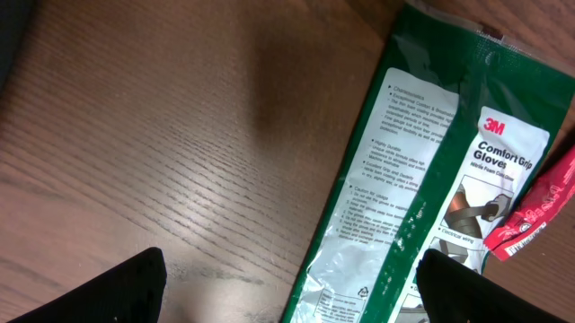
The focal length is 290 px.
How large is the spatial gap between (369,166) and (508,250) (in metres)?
0.125

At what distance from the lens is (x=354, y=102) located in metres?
0.194

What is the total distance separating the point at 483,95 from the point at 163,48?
0.208m

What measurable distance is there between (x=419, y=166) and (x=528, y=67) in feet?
0.325

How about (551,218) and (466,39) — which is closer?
(466,39)

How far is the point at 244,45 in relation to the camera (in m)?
0.183

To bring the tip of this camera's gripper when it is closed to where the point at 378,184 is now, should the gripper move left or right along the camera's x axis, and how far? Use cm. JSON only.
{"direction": "right", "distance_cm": 6.0}

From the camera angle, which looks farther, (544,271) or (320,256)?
(544,271)

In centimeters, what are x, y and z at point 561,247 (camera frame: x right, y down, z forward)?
(21.2, 6.7, 22.6)

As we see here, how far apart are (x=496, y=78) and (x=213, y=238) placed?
0.220 meters

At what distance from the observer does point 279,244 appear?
212 millimetres

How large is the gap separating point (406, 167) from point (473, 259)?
88 mm

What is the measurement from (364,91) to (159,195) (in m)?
0.155

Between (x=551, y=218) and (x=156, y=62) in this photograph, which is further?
(x=551, y=218)

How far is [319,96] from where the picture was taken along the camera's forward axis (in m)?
0.192

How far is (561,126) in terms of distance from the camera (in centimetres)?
20.3

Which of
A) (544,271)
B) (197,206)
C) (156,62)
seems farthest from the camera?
(544,271)

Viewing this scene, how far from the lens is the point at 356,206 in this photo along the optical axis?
0.650 feet

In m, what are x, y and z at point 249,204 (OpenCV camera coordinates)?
(-0.028, 0.030, 0.204)

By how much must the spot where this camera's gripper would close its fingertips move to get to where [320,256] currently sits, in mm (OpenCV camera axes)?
(22, 33, 110)

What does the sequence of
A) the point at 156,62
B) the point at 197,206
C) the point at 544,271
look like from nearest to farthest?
the point at 156,62 → the point at 197,206 → the point at 544,271

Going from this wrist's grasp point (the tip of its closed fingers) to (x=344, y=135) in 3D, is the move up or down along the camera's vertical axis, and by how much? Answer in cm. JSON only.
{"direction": "up", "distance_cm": 5.1}

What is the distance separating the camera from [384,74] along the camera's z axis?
0.601 feet

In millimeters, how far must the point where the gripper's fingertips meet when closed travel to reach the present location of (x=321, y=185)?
113

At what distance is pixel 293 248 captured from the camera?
0.700 ft

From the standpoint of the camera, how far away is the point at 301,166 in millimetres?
201

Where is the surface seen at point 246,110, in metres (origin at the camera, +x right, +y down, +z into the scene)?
(-0.028, -0.033, 0.191)
